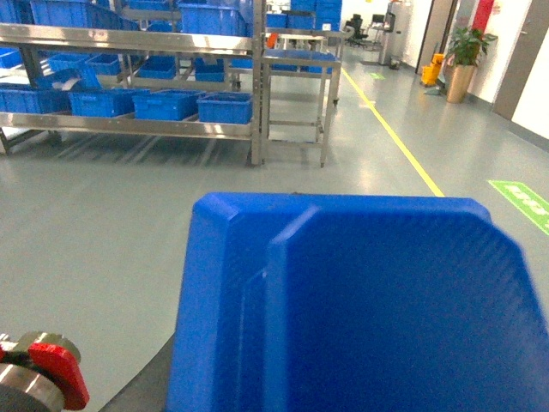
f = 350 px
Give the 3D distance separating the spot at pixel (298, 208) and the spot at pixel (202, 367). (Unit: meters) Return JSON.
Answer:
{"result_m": 0.034}
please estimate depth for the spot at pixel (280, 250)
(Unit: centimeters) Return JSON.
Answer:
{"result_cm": 5.5}
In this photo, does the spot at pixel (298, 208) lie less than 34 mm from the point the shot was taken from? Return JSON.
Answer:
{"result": false}
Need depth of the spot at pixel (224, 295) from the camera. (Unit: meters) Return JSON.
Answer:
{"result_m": 0.064}
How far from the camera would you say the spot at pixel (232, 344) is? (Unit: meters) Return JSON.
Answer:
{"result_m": 0.060}
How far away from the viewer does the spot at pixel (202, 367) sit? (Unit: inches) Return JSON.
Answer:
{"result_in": 2.4}
